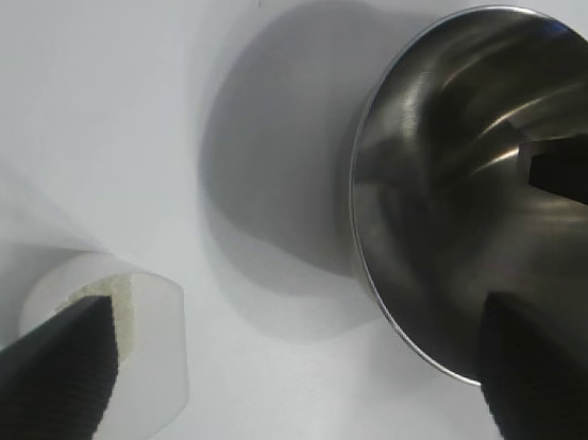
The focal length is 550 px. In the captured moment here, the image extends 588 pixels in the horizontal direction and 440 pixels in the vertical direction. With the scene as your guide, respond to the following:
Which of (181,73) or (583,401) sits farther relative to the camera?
(181,73)

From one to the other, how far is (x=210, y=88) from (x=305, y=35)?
0.258 feet

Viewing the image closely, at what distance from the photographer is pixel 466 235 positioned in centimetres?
36.6

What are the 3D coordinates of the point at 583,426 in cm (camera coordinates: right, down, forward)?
(4.3, 3.1, 8.2)

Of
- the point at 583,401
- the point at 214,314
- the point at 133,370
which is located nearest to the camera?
the point at 583,401

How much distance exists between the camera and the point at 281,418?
368 millimetres

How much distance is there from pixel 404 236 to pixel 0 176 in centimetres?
23.7

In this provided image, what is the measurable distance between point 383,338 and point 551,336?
0.30 meters

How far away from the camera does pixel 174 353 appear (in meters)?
0.29

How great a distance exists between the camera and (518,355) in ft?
0.34

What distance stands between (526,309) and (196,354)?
0.26 m

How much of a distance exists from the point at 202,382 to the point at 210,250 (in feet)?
0.26

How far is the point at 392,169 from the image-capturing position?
35.5 centimetres

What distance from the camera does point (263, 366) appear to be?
358 millimetres

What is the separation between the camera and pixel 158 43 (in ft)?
1.02

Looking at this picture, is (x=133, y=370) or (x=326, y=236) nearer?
(x=133, y=370)

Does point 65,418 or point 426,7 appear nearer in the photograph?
point 65,418

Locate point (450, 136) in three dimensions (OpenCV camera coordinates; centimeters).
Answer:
(10.2, -5.4, 35.5)

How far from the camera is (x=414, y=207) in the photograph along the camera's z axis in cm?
36.5

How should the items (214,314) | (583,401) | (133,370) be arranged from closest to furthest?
(583,401) → (133,370) → (214,314)

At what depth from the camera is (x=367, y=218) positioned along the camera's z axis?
0.35 metres

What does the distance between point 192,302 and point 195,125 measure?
10.5 centimetres

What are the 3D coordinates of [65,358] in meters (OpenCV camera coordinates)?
(-0.040, 0.024, 0.099)
